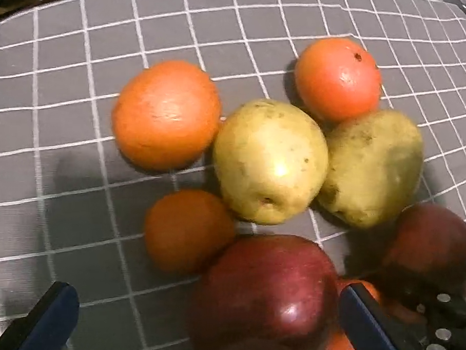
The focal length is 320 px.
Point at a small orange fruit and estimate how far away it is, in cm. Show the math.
Position in the image: (187, 227)
Edges: (153, 260), (218, 198)
Span in the image = √((218 - 153)² + (260 - 198)²) = 90 px
Actual span ≈ 4.4 cm
Distance from the camera = focal length · actual span / span in the image = 320 · 4.4 / 90 = 15.6 cm
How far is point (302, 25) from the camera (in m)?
0.24
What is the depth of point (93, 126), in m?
0.19
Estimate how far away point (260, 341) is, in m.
0.12
